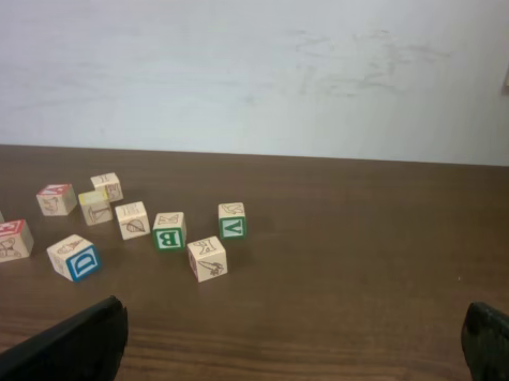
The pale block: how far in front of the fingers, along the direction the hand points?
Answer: Close to 20.7cm.
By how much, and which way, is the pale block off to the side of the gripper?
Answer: That's 8.4cm to the left.
